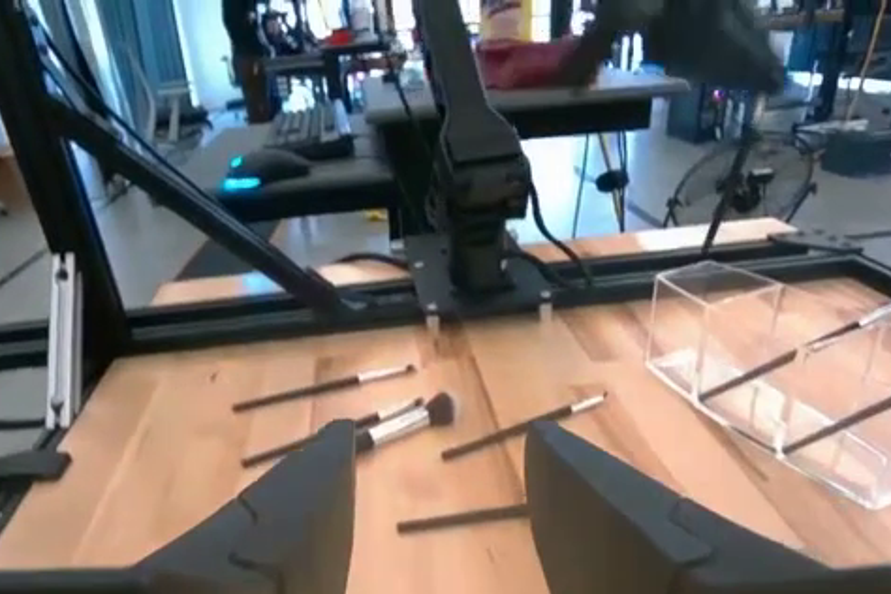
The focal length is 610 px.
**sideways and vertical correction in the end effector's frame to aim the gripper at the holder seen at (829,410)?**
29 cm right; 13 cm down

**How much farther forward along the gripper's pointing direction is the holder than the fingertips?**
27 cm

